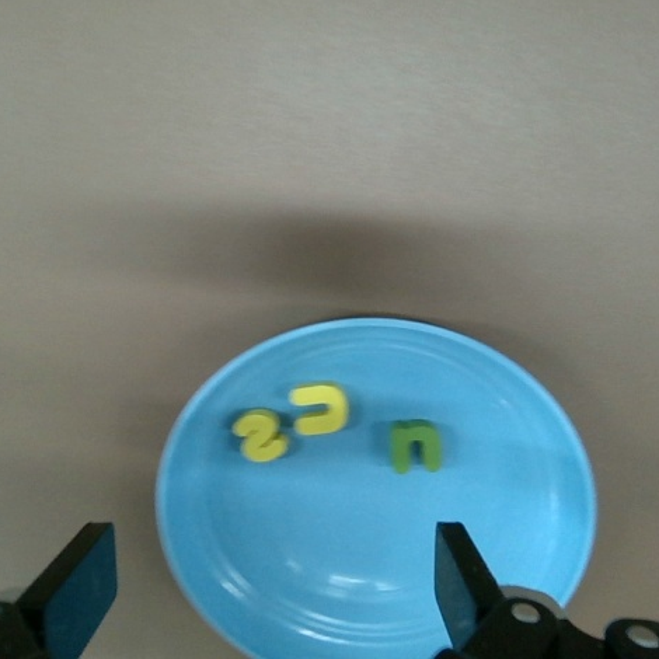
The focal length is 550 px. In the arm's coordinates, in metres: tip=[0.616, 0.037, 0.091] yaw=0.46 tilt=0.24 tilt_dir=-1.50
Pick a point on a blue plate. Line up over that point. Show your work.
Blue plate: pixel (302, 553)
Where the gripper would land: (305, 408)
Error right in the image ≈ -0.003 m
Error up in the image ≈ -0.081 m
Image right, in the arm's axes = (cos(yaw), sin(yaw)) = (cos(0.46), sin(0.46)) = (0.896, 0.444)
Image up, in the arm's axes = (-sin(yaw), cos(yaw)) = (-0.444, 0.896)
Move = error right · image right + error up · image up = -0.003 · (0.896, 0.444) + (-0.081) · (-0.444, 0.896) = (0.033, -0.074) m
Target = tip + move = (0.616, 0.037) + (0.033, -0.074) = (0.649, -0.037) m
Distance to move = √(0.033² + (-0.074)²) = 0.081 m
Lined up before moving (within 0.02 m)? 0.081 ≥ 0.02, so no
